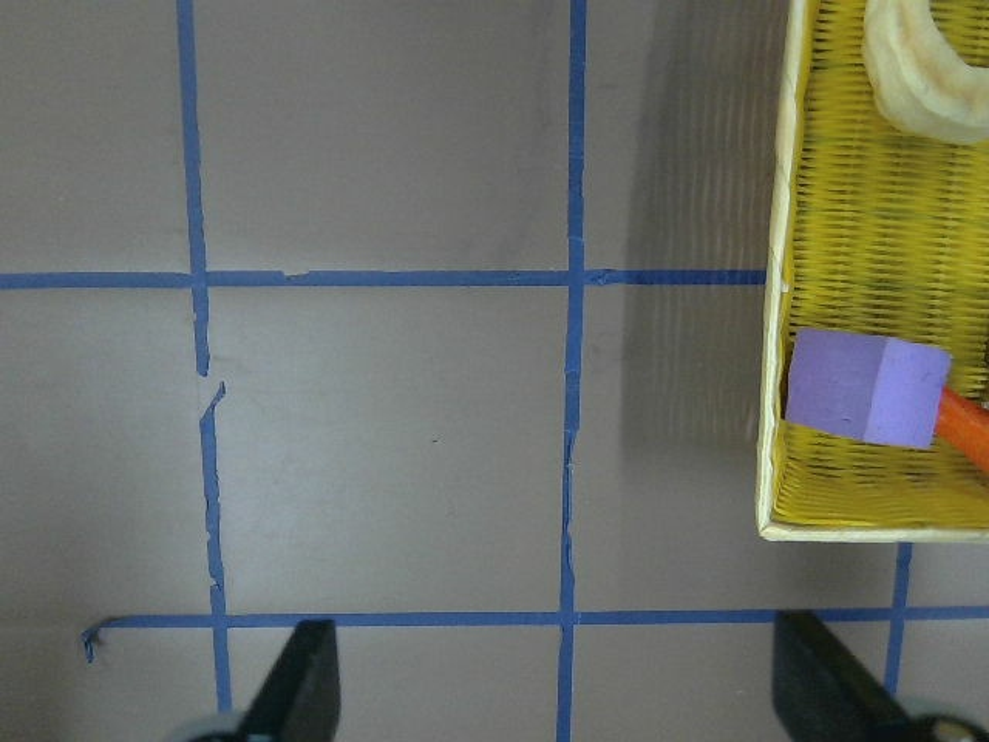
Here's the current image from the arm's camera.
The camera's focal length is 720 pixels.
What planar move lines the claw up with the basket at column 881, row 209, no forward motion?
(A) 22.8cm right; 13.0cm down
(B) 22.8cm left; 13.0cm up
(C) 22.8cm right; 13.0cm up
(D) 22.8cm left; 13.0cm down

(C) 22.8cm right; 13.0cm up

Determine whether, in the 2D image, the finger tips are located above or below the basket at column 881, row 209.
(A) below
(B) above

(A) below

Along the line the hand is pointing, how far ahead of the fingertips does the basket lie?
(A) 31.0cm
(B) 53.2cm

(A) 31.0cm

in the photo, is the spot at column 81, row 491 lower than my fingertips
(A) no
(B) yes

(A) no

